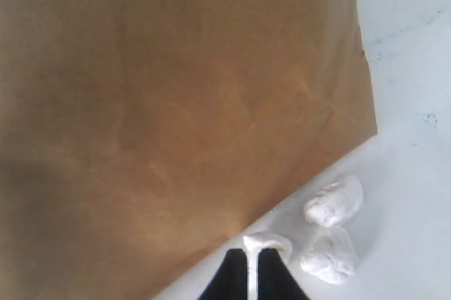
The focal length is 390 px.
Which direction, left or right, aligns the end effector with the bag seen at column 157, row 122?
left
